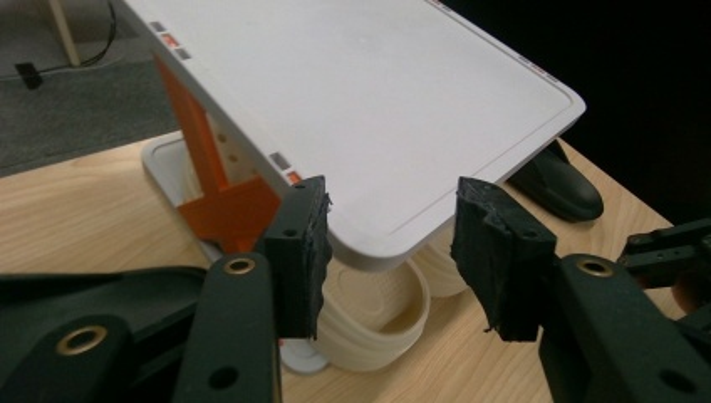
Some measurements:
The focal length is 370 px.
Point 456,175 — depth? Roughly 18.1 cm.
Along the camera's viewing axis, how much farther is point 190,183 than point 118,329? 26.8 cm.
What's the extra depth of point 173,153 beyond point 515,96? Looks like 9.6 cm.
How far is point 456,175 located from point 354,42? Around 11.9 cm.
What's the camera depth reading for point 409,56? The depth is 24.7 cm.
